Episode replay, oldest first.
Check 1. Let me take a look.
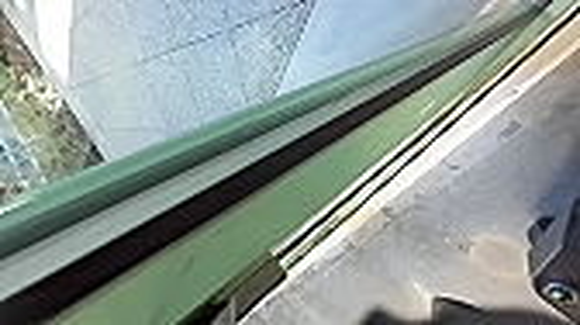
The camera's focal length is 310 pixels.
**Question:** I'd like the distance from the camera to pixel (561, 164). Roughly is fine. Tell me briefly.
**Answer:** Around 3 ft.

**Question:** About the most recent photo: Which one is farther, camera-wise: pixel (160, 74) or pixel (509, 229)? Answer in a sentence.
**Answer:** It's pixel (160, 74).

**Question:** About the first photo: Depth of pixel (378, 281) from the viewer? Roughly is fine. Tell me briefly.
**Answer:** Somewhere near 5 ft.

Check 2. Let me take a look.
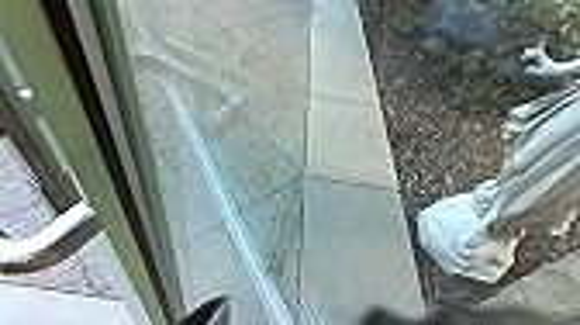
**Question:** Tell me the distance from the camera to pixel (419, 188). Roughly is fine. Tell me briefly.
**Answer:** Close to 5 ft.

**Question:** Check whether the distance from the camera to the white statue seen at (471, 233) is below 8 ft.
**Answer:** yes

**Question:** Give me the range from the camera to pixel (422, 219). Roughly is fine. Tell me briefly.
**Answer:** Estimated at 4 ft.

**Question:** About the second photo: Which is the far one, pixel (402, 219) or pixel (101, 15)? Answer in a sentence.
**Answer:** Pixel (402, 219) is deeper.

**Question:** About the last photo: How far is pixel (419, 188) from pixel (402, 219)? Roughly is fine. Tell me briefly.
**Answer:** ~1 ft

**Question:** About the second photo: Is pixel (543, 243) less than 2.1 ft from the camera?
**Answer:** no

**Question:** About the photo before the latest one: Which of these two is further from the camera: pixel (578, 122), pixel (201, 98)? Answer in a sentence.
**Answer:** I'd go with pixel (201, 98).

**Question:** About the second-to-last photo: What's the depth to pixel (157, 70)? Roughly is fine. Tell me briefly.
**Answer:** About 5 ft from the camera.

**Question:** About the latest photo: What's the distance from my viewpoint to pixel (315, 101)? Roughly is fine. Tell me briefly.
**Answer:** 6 ft from the camera.

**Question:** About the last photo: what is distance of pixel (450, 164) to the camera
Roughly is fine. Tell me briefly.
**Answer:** Roughly 6 ft from the viewpoint.

